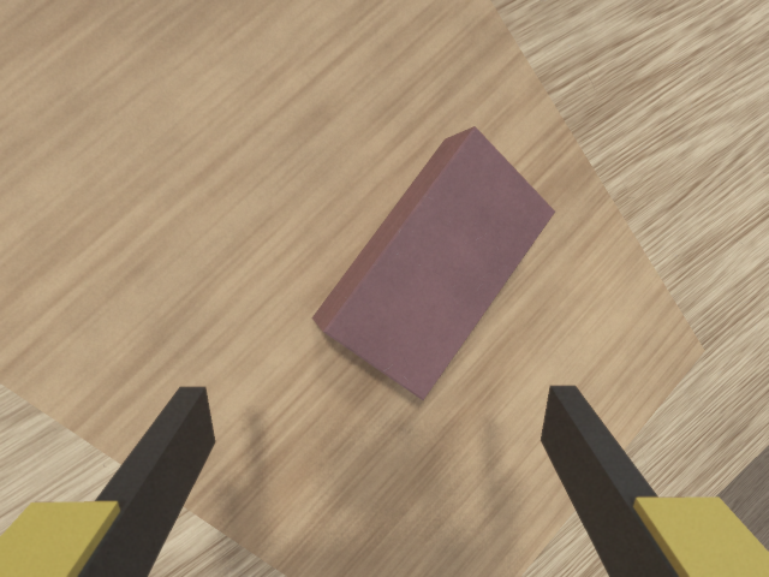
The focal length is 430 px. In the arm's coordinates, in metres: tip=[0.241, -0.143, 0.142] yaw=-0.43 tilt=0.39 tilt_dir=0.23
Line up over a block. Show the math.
Block: at (435, 262)
Going straight down, the gripper lands at: (330, 350)
Gap right in the picture ≈ 0.042 m
Gap up in the picture ≈ 0.045 m
Picture right, in the arm's axes = (cos(yaw), sin(yaw)) = (cos(-0.43), sin(-0.43)) = (0.909, -0.417)
Picture up, in the arm's axes = (-sin(yaw), cos(yaw)) = (0.417, 0.909)
Move = gap right × picture right + gap up × picture up = 0.042 × (0.909, -0.417) + 0.045 × (0.417, 0.909) = (0.057, 0.023) m
New position = tip + move = (0.241, -0.143) + (0.057, 0.023) = (0.298, -0.120) m
Distance to move = √(0.057² + 0.023²) = 0.061 m
Lined up before the move (within 0.02 m)? 0.061 ≥ 0.02, so no
